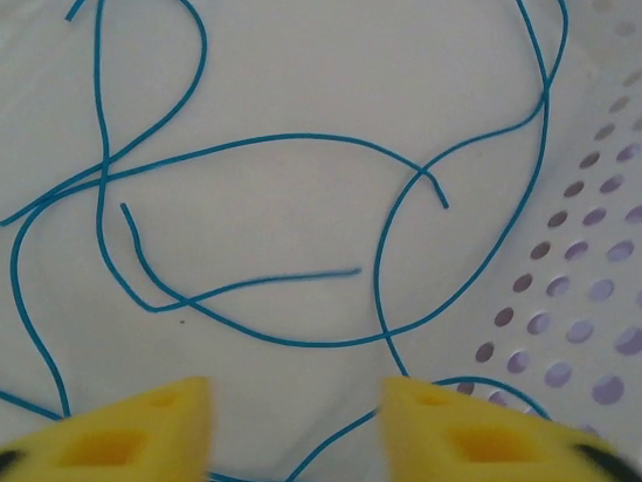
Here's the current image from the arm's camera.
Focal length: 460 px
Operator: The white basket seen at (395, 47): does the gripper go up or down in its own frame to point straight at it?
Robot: For pointing at the white basket seen at (395, 47), the required vertical shift in the gripper's frame is up.
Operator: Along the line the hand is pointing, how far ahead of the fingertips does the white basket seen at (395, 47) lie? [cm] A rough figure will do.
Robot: The white basket seen at (395, 47) is 13 cm ahead.
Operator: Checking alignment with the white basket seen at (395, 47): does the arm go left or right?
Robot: I'm going with right.
